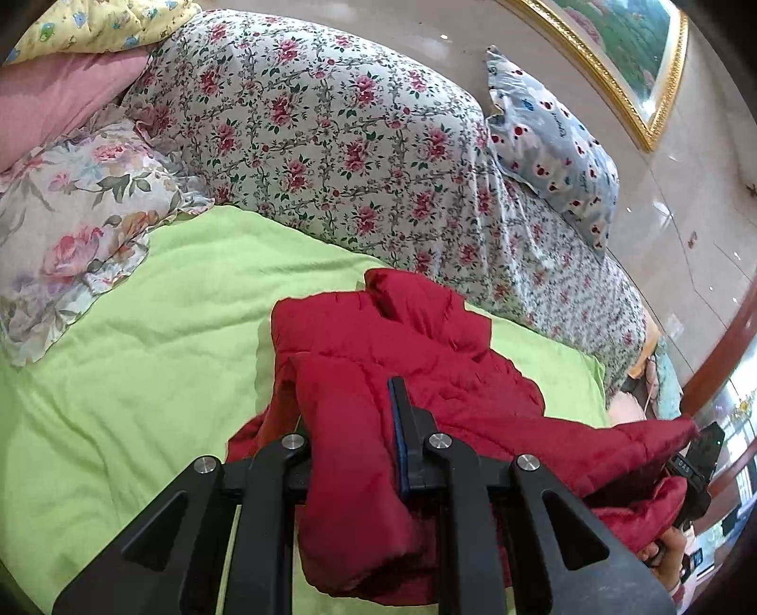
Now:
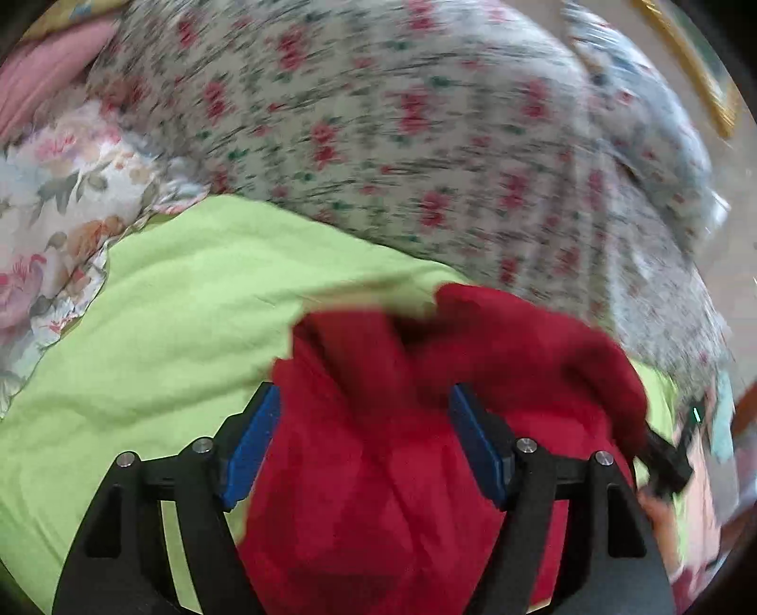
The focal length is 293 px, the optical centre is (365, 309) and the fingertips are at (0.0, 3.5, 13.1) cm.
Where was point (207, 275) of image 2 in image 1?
[222, 253]
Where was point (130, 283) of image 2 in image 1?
[166, 256]
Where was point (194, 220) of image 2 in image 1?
[210, 219]
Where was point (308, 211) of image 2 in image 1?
[283, 220]
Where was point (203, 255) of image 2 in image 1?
[218, 241]
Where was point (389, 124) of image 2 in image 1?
[339, 164]
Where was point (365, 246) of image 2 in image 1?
[321, 244]
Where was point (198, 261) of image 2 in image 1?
[215, 245]
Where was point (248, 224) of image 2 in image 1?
[245, 225]
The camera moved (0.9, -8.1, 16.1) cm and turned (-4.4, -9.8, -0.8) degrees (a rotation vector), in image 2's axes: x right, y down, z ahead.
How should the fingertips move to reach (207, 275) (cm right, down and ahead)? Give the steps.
Match in image 1: (222, 253)
Lens distortion: too large to triangulate
Depth ≈ 24.9 cm
Right of the camera ≈ -15.0 cm
Down from the camera ≈ -3.3 cm
From the fingertips = (right, down, depth) − fingertips = (-15.0, -3.3, 24.9) − (0.0, 3.5, 13.1) = (-15.0, -6.8, 11.8) cm
If I closed now, would that point be between the fingertips? no
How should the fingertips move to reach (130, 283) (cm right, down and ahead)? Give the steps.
Match in image 1: (166, 256)
Lens distortion: too large to triangulate
Depth ≈ 21.4 cm
Right of the camera ≈ -22.6 cm
Down from the camera ≈ -2.5 cm
From the fingertips = (right, down, depth) − fingertips = (-22.6, -2.5, 21.4) − (0.0, 3.5, 13.1) = (-22.6, -6.0, 8.3) cm
If I closed now, would that point be between the fingertips? no
